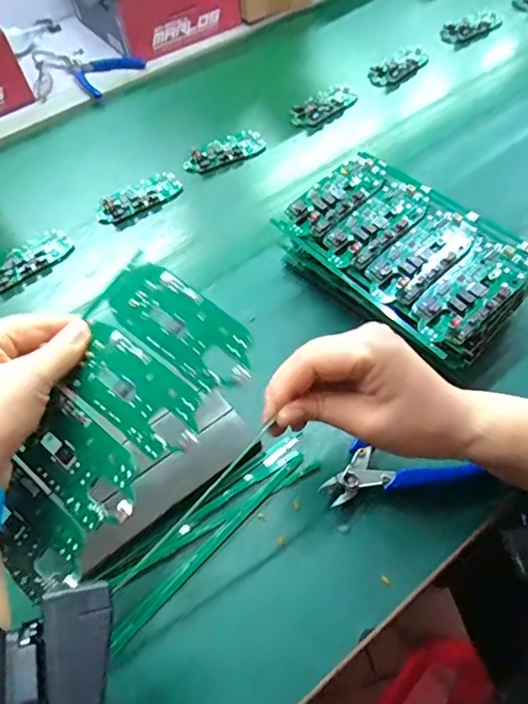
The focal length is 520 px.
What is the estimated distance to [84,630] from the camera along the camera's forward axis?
0.231 m

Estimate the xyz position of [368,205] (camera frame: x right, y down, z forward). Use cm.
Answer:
(8.8, -12.3, 43.7)

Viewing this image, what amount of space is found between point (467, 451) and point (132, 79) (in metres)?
0.681

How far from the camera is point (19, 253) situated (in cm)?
53.4

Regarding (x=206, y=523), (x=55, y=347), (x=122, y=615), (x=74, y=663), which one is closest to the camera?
(x=74, y=663)

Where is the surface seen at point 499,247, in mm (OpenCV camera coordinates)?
(180, -79, 395)

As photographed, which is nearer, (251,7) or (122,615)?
(122,615)

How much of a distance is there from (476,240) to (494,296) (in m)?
0.055

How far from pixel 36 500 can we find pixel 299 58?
83.6 cm

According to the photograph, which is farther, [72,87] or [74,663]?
[72,87]

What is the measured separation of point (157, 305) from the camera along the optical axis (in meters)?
0.319

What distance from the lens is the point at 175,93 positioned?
0.763m

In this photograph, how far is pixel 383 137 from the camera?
593 millimetres

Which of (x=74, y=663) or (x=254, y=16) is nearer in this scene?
(x=74, y=663)

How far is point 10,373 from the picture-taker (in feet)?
0.862

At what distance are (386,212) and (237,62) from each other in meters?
0.522

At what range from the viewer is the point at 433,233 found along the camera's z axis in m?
0.415

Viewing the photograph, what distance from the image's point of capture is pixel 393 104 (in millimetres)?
1190

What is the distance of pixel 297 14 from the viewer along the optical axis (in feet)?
2.651

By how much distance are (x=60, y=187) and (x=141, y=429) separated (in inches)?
22.71

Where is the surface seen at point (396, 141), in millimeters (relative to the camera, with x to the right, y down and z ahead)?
(147, -233, 575)

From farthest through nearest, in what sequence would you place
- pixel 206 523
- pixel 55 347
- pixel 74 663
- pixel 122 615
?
pixel 206 523 → pixel 122 615 → pixel 55 347 → pixel 74 663

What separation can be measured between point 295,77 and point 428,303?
0.672 metres
